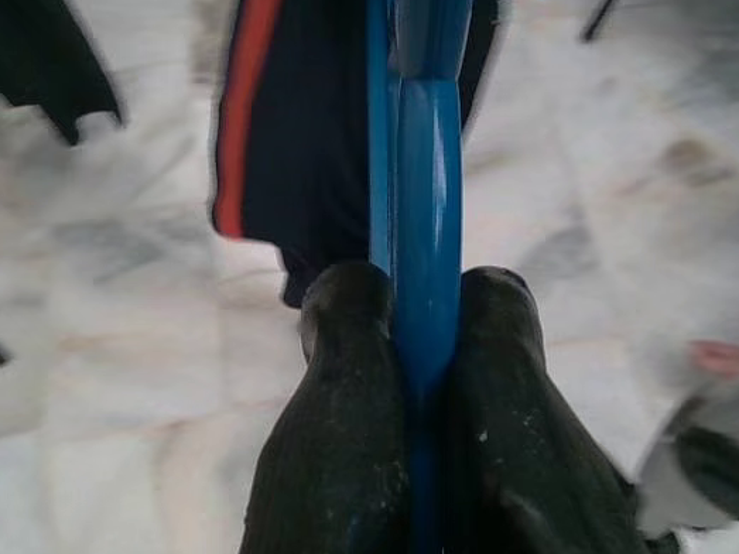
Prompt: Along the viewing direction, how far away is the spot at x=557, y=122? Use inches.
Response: 39.7 in

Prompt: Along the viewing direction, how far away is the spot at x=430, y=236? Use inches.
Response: 3.1 in

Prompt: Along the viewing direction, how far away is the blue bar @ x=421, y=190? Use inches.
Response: 3.1 in

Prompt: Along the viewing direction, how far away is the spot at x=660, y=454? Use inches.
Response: 17.4 in

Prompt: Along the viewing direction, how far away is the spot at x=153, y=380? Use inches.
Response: 32.5 in

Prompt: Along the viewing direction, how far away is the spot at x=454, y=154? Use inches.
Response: 3.2 in

